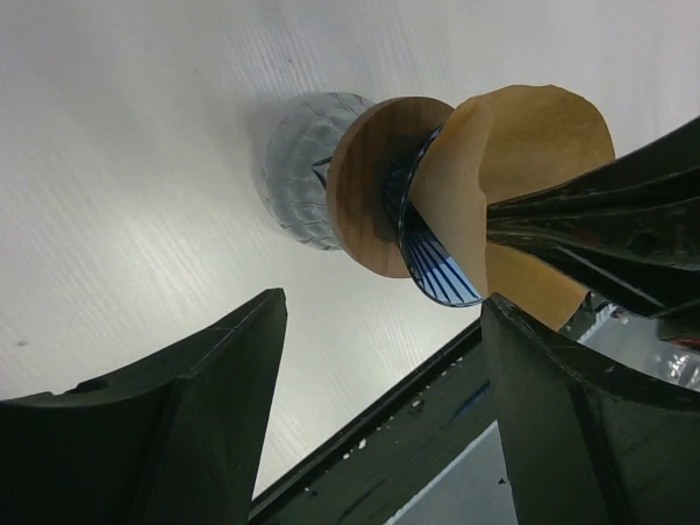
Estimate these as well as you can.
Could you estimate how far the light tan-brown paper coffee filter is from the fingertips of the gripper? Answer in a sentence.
The distance from the fingertips to the light tan-brown paper coffee filter is 100 millimeters.

